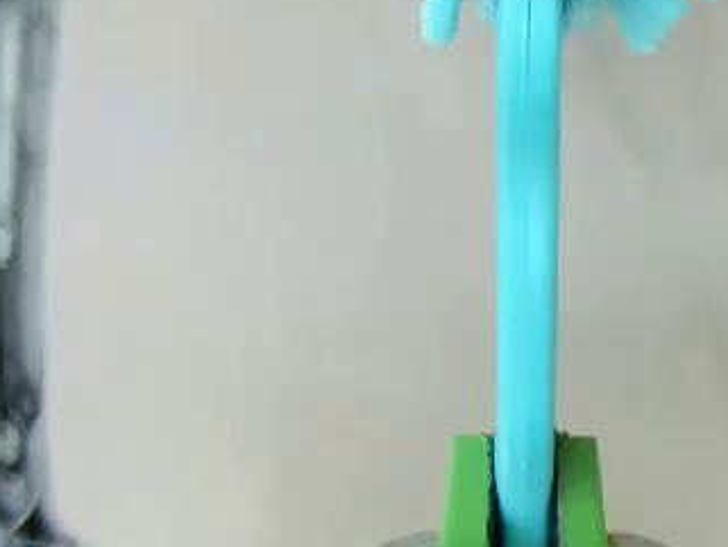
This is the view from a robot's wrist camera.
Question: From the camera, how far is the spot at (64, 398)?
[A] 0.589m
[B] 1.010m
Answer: A

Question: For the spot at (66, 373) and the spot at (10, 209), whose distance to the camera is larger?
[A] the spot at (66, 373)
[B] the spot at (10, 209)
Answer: B

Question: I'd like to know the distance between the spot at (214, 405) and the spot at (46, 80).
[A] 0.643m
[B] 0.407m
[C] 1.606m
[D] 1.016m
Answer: C

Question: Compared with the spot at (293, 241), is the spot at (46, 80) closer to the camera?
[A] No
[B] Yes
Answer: A

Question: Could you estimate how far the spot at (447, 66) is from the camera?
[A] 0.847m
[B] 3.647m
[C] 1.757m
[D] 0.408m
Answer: D

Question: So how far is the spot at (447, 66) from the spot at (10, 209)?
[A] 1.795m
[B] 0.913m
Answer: A

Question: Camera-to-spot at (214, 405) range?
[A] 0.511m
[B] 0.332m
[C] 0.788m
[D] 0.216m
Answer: A

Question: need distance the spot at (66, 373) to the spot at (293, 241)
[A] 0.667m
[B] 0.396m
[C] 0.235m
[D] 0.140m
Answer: C

